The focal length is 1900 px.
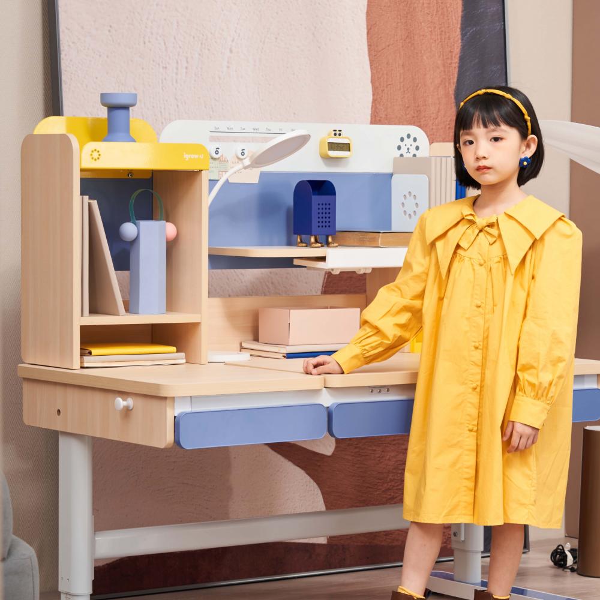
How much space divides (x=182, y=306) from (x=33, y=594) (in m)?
1.14

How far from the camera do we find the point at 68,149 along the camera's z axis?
3725mm

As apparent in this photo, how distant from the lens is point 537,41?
5.98 m

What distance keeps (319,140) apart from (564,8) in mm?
1554

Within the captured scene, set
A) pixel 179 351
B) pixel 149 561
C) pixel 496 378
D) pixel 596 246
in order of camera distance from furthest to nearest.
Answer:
pixel 596 246
pixel 149 561
pixel 179 351
pixel 496 378

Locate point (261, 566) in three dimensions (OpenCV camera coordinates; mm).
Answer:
(-105, 734, 5237)

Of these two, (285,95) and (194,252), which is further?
(285,95)

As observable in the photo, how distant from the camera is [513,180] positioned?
374cm

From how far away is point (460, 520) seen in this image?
3.63m

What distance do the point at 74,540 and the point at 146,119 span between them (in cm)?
145

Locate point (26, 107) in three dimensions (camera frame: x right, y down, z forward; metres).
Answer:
(-0.66, -0.46, 4.59)

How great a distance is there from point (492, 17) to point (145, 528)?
7.36 feet

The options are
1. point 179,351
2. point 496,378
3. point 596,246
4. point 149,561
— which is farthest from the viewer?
point 596,246

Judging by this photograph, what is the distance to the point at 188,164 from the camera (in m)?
3.99

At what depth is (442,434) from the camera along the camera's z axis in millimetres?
3626

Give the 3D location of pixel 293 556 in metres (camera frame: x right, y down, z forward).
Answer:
(-0.02, 0.72, 5.31)

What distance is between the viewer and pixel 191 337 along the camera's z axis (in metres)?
4.11

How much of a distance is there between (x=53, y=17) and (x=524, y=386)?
1.70 m

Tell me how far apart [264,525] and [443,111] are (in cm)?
168

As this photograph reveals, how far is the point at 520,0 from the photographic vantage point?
5906 millimetres

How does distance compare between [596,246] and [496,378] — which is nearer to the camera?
[496,378]

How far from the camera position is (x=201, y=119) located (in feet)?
16.2

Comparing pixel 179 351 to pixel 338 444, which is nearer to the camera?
pixel 179 351
